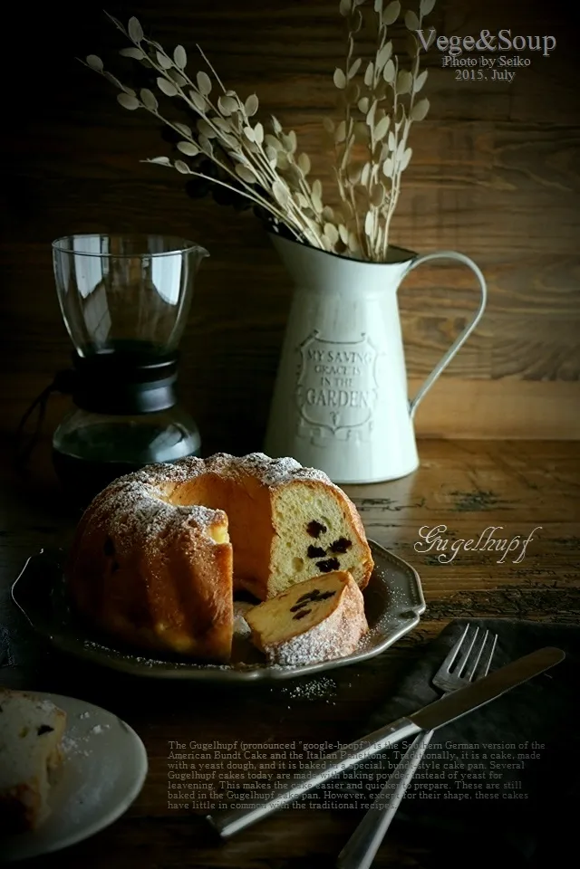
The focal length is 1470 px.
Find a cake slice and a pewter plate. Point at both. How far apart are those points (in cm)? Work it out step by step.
Cake slice: at (310, 621), depth ≈ 84.5 cm
Pewter plate: at (247, 663), depth ≈ 85.2 cm
Gap across the image ≈ 4.4 cm
Depth gap = 85.2 - 84.5 = 0.7 cm
Total distance = √(gap across the image² + depth gap²) = √(4.4² + 0.7²) = 4.5 cm
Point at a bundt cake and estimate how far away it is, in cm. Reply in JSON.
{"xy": [207, 548], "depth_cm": 85.8}
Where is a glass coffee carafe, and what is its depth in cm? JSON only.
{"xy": [123, 354], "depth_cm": 109.9}
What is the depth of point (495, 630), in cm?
88.9
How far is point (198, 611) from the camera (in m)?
0.849
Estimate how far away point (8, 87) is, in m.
1.200
